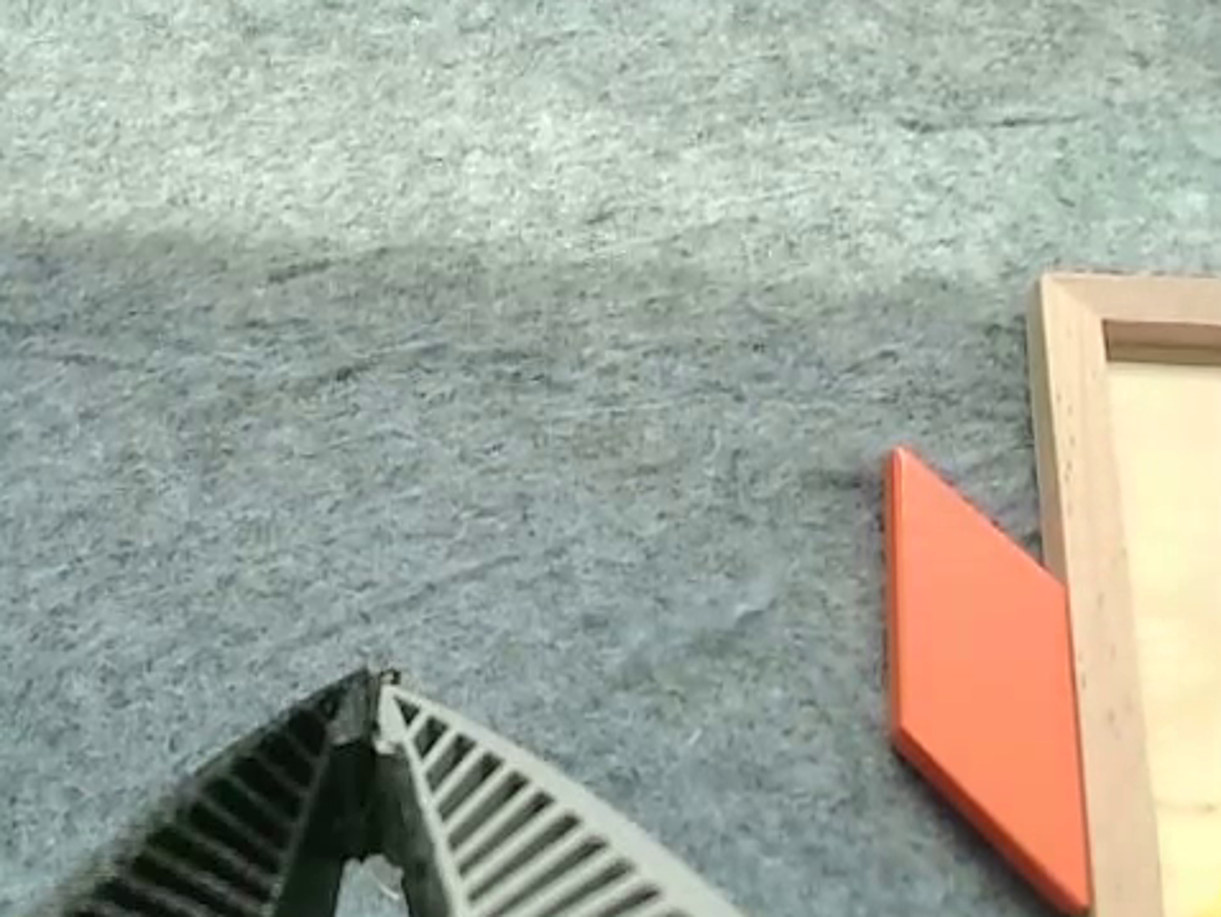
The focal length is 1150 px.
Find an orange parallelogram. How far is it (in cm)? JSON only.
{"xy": [987, 678], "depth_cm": 17.3}
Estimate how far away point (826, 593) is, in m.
0.190
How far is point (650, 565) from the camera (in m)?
0.194
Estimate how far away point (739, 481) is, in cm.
19.9
